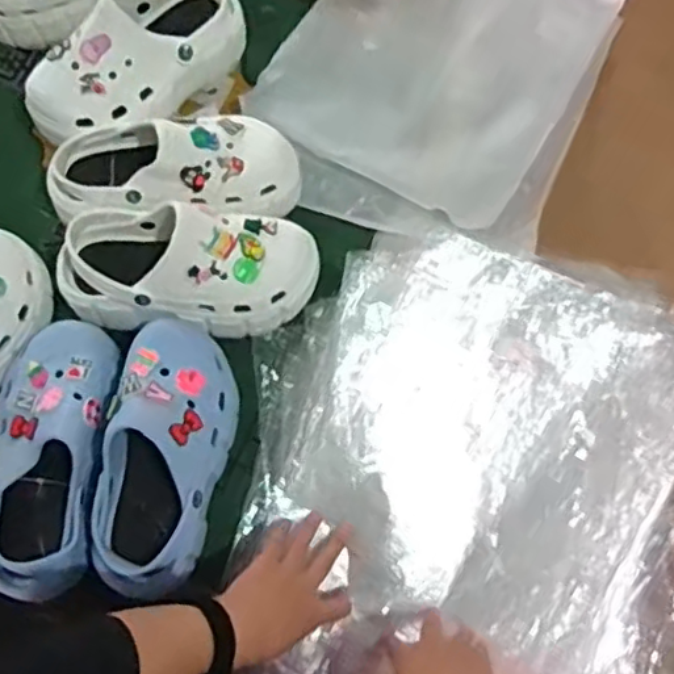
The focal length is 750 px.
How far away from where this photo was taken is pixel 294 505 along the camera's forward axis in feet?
2.253

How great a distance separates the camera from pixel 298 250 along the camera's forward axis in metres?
0.703

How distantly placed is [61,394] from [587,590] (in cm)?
47.8

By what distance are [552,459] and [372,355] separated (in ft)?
0.601

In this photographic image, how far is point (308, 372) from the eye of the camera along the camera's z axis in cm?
71.2

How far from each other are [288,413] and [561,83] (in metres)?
0.473

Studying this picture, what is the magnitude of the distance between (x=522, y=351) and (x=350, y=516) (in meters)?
0.218

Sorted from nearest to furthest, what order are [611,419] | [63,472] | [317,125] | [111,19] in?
[63,472] → [611,419] → [111,19] → [317,125]

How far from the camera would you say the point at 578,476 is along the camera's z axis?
66.6 cm

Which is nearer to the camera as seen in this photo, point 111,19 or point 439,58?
point 111,19

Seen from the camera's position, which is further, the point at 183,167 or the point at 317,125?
the point at 317,125

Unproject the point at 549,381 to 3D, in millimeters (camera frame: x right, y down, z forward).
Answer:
(191, 41, 692)

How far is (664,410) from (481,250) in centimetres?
21.6

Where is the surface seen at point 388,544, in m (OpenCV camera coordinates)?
(0.046, 0.188, 0.674)

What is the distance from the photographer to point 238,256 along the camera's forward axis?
2.263 feet

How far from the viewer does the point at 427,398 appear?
27.39 inches

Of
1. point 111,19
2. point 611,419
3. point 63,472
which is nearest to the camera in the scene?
point 63,472

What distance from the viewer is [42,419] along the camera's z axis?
0.628 m

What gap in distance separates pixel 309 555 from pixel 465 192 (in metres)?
0.399

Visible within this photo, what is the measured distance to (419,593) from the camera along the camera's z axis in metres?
0.672

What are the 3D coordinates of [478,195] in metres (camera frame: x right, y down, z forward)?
(0.144, -0.145, 0.790)

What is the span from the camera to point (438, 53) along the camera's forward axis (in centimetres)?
85.6
